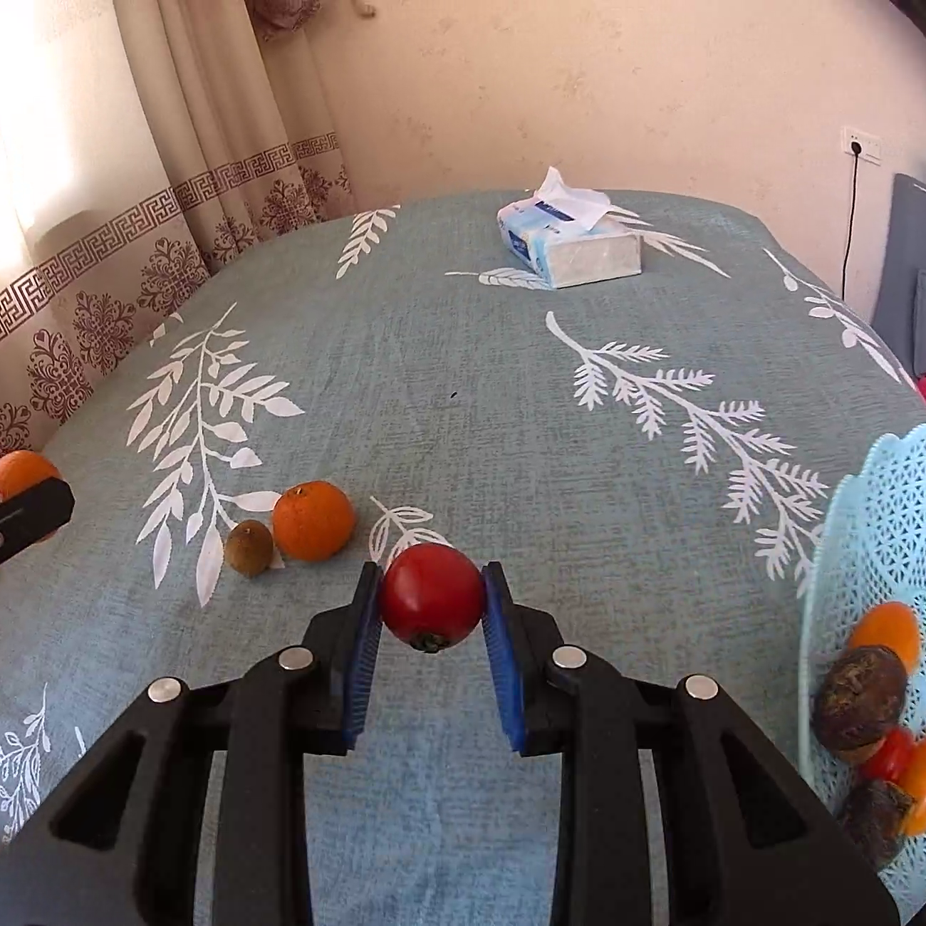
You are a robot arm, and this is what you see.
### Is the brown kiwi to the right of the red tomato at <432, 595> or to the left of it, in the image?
left

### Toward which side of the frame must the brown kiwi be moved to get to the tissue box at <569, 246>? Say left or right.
right

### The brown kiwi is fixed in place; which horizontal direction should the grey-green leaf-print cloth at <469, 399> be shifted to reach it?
left

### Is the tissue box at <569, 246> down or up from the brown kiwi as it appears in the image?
up

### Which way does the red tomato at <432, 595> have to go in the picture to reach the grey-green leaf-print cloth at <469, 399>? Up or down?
up

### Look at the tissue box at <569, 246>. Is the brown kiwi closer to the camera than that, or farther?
closer

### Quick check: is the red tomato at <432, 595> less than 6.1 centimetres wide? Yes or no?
Yes

